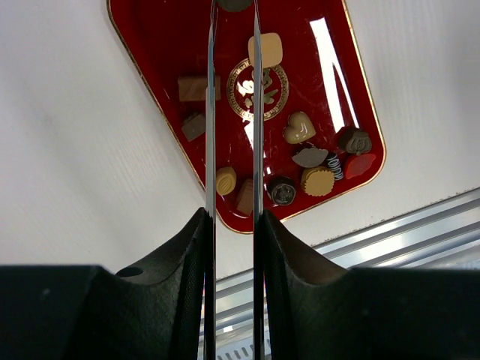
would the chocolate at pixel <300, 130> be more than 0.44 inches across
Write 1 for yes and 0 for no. 1
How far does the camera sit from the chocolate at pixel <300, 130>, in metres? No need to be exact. around 0.26 metres
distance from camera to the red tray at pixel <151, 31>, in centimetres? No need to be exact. around 24 centimetres
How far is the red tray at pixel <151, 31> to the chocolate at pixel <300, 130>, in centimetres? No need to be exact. around 15 centimetres
